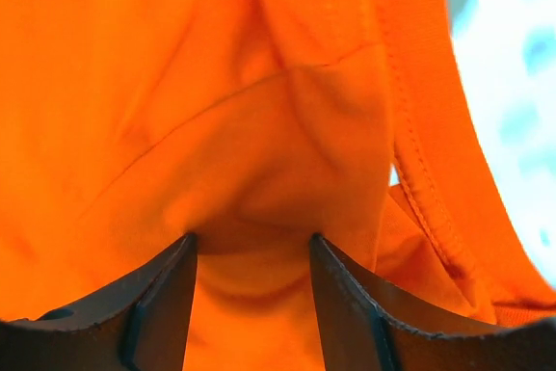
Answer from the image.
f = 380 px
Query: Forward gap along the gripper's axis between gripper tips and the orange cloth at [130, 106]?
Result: 23 mm
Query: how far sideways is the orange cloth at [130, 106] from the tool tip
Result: Left: 40 mm
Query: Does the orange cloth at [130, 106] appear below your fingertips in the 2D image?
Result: No
